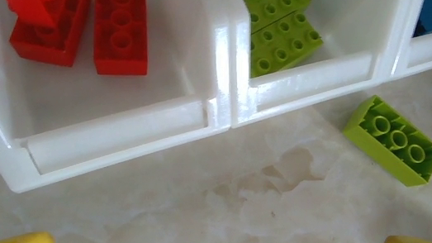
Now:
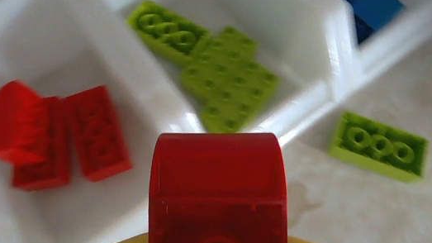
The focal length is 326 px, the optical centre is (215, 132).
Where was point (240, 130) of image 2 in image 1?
[273, 73]
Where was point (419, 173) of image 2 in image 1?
[425, 178]
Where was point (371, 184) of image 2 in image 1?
[373, 176]
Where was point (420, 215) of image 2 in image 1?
[409, 220]
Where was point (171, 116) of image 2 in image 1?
[227, 15]
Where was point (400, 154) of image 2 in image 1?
[412, 154]
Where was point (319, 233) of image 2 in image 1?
[311, 205]
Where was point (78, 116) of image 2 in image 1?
out of view
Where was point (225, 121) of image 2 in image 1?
[258, 60]
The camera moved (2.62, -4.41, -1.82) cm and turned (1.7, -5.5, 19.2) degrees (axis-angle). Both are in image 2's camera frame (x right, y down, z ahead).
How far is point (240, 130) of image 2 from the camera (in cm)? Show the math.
Same point in image 1: (273, 73)
Lens distortion: small
With the camera's turn undone = (273, 73) rotated by (-1.7, 5.5, -19.2) degrees = (283, 61)
Shift in y = 61 - 130 = -69 px
Pixels from centre = 61 - 132 = -71 px
Depth = (focal length · move down - pixels from centre · move ahead) / shift = (326 · (-4.41) - (-71) · (-1.82)) / (-69) = (-1437.66 - 129.22) / (-69) = -1566.88 / (-69) = 22.7 cm
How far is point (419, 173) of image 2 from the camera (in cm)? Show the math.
Same point in image 1: (425, 178)
Lens distortion: small
With the camera's turn undone = (425, 178) rotated by (-1.7, 5.5, -19.2) degrees = (478, 109)
Shift in y = 109 - 173 = -64 px
Pixels from centre = 109 - 132 = -23 px
Depth = (focal length · move down - pixels from centre · move ahead) / shift = (326 · (-4.41) - (-23) · (-1.82)) / (-64) = (-1437.66 - 41.86) / (-64) = -1479.52 / (-64) = 23.1 cm
